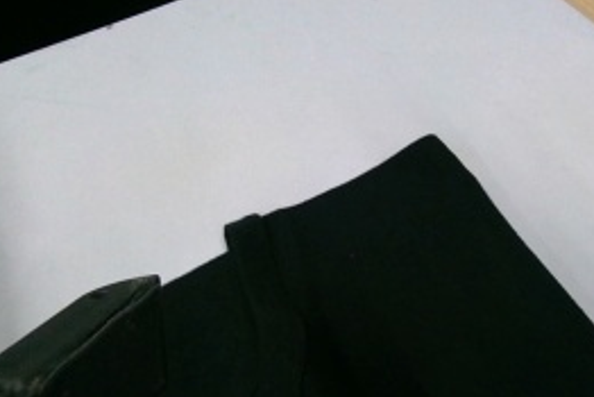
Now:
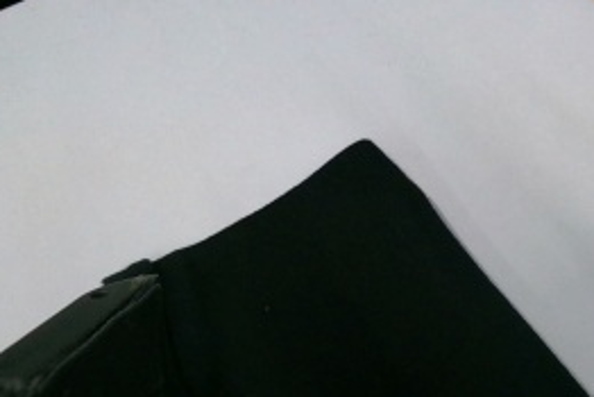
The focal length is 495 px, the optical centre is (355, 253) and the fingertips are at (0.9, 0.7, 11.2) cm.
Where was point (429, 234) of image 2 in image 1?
[480, 211]
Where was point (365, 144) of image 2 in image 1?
[432, 138]
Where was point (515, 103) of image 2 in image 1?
[550, 116]
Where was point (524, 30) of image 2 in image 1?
[559, 60]
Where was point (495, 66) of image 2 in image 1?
[534, 87]
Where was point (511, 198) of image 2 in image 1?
[544, 188]
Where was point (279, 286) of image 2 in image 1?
[361, 240]
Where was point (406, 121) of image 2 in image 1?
[462, 124]
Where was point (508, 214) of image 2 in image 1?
[542, 200]
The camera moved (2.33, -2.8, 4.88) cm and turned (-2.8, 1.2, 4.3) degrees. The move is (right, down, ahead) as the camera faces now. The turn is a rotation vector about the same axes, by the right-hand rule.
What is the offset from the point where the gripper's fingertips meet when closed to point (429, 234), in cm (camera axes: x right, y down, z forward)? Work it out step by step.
In image 1: (480, 211)
Lens distortion: small
With the camera's turn undone = (480, 211) rotated by (2.8, -1.2, -4.3) degrees = (465, 178)
Shift in y = 178 - 234 = -56 px
Pixels from centre = 178 - 253 = -75 px
Depth = (focal length × move down - pixels from centre × move ahead) / shift = (495 × (-2.8) - (-75) × 4.88) / (-56) = (-1386 - (-366)) / (-56) = -1020 / (-56) = 18.2 cm
Right of the camera = (x - centre x) × depth / focal length = (429 - 355) × 18.2 / 495 = 2.7 cm
Down from the camera = (y - centre y) × depth / focal length = (234 - 253) × 18.2 / 495 = -0.7 cm
From the fingertips = (right, down, depth) - fingertips = (2.7, -0.7, 18.2) - (0.9, 0.7, 11.2) = (1.8, -1.4, 7.0) cm
Between the fingers? no
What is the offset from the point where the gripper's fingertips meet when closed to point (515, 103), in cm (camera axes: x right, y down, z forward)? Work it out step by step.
In image 1: (550, 116)
Lens distortion: small
With the camera's turn undone = (550, 116) rotated by (2.8, -1.2, -4.3) degrees = (529, 77)
Shift in y = 77 - 103 = -26 px
Pixels from centre = 77 - 253 = -176 px
Depth = (focal length × move down - pixels from centre × move ahead) / shift = (495 × (-2.8) - (-176) × 4.88) / (-26) = (-1386 - (-858.88)) / (-26) = -527.12 / (-26) = 20.3 cm
Right of the camera ≈ 6.7 cm
Down from the camera ≈ -6.3 cm
From the fingertips = (right, down, depth) - fingertips = (6.7, -6.3, 20.3) - (0.9, 0.7, 11.2) = (5.8, -7.0, 9.1) cm
Between the fingers? no
